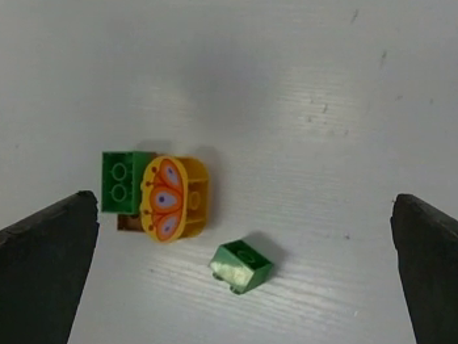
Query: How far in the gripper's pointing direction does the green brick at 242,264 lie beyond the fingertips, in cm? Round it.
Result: 8 centimeters
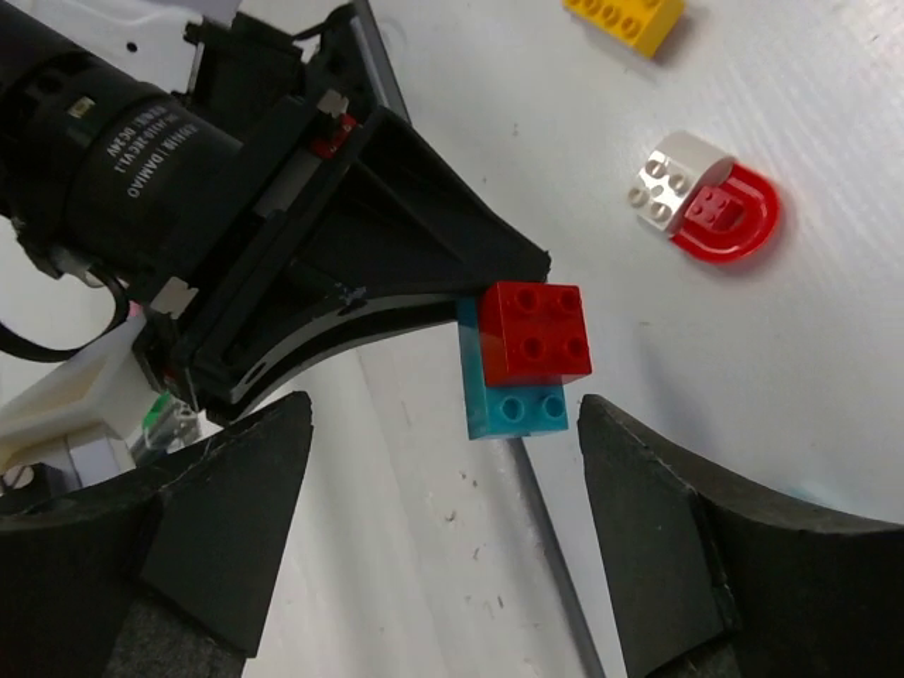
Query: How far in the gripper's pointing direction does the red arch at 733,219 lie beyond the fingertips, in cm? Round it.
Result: 14 centimeters
